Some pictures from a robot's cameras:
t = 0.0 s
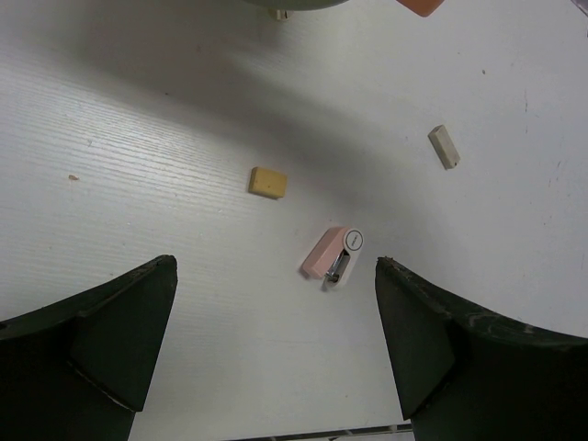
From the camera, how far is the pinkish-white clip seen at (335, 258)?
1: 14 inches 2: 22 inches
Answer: 1
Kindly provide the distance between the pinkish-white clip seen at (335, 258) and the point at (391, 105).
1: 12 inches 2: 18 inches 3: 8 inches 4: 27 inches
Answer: 3
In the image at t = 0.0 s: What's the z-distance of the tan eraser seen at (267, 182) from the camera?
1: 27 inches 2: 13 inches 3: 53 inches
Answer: 2
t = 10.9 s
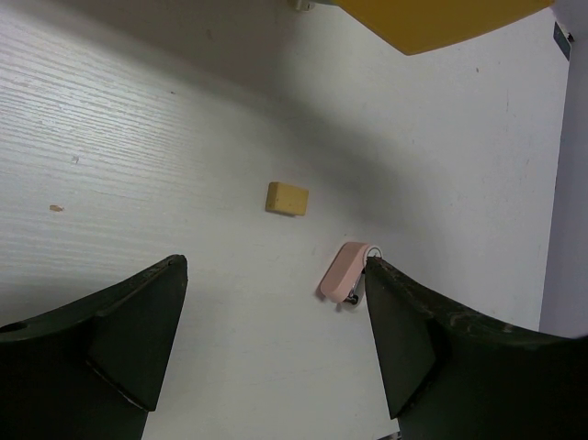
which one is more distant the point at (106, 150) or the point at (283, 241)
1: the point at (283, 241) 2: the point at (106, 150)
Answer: 1
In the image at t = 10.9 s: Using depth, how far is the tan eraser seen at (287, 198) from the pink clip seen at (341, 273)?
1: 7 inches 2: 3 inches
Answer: 2
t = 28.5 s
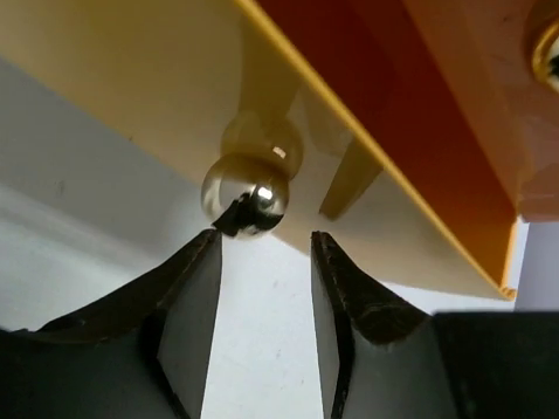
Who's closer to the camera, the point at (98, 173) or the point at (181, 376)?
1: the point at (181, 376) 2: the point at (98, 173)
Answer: 1
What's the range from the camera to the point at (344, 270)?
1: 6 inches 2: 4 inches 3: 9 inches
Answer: 2
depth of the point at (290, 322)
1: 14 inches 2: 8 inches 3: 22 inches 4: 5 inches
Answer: 1
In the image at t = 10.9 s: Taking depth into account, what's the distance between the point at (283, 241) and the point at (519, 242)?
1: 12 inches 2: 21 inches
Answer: 2
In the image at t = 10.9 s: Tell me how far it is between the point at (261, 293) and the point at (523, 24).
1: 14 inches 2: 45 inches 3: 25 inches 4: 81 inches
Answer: 3
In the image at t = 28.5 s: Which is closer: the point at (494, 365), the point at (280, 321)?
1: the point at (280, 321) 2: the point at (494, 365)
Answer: 2
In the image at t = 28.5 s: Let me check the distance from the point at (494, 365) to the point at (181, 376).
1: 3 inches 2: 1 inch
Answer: 1
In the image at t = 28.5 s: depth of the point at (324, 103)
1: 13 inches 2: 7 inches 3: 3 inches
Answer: 3
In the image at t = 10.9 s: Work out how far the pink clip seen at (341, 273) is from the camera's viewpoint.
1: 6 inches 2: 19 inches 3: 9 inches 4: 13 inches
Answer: 4
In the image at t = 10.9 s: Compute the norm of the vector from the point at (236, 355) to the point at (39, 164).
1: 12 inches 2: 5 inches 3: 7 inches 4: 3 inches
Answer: 3
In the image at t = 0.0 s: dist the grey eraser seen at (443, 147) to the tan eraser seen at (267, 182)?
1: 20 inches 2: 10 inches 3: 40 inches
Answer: 2
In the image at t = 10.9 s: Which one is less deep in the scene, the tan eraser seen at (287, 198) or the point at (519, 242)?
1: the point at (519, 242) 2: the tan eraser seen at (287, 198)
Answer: 2
